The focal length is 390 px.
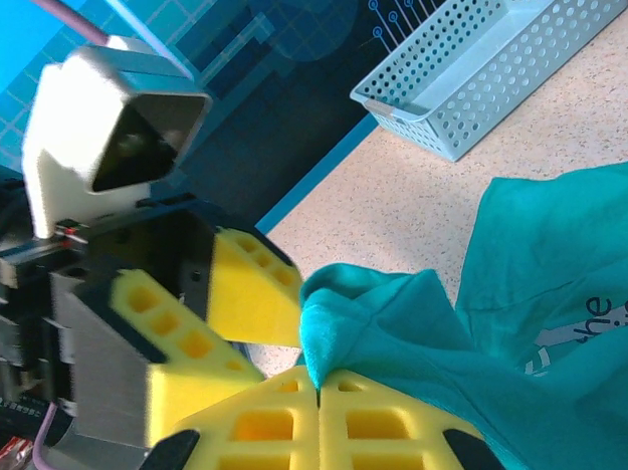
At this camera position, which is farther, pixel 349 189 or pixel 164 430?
pixel 349 189

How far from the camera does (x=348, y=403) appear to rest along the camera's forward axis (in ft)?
0.237

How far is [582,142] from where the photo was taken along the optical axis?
1.260ft

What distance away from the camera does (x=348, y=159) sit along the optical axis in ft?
2.156

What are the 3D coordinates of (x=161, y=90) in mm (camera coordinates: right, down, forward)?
(-50, -47, 129)

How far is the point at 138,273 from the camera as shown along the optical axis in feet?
0.441

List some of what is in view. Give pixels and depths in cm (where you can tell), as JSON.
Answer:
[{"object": "shirt", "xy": [338, 317]}, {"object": "cloth", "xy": [318, 380], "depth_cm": 8.0}]

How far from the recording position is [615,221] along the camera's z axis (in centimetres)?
29.4

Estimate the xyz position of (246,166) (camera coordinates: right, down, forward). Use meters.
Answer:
(-0.119, -0.122, 0.700)

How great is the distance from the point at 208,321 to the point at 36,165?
3.86 inches

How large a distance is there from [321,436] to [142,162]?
0.124 m

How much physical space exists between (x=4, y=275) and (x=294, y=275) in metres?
0.109

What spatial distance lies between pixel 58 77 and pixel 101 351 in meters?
0.090

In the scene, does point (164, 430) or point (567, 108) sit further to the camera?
point (567, 108)

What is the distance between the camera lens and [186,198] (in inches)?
7.94

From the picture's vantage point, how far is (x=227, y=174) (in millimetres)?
694

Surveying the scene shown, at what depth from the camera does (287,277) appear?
0.183m

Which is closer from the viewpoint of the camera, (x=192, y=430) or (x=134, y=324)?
(x=192, y=430)
